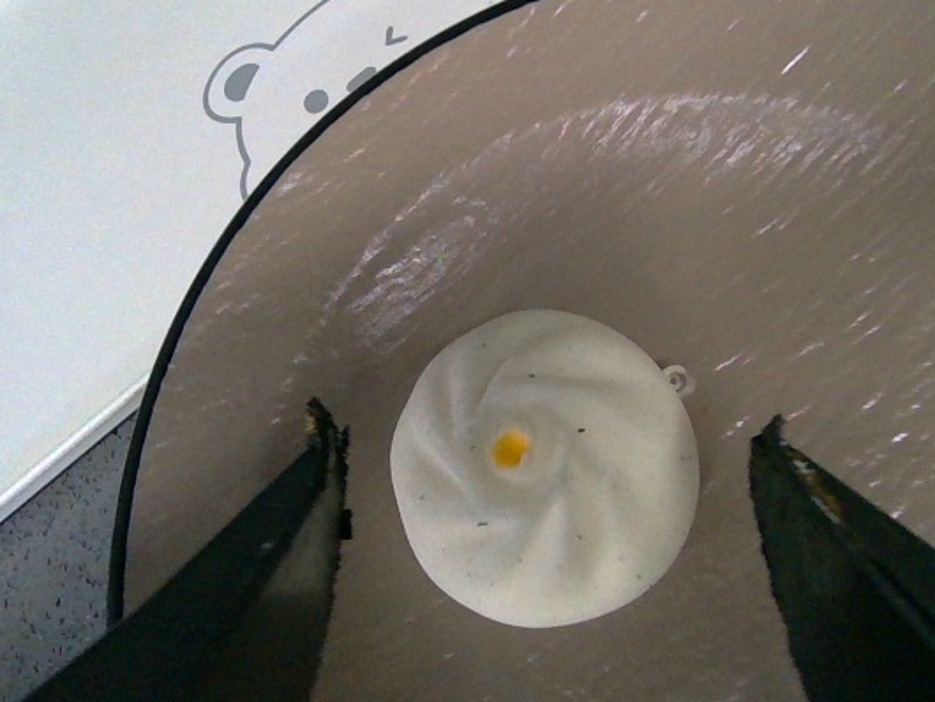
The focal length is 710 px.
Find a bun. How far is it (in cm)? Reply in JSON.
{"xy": [546, 470], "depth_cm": 11.9}
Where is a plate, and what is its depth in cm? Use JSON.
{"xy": [796, 194], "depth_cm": 14.6}
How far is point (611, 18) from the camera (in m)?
0.156
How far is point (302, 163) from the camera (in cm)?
16.9
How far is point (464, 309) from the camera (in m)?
0.168
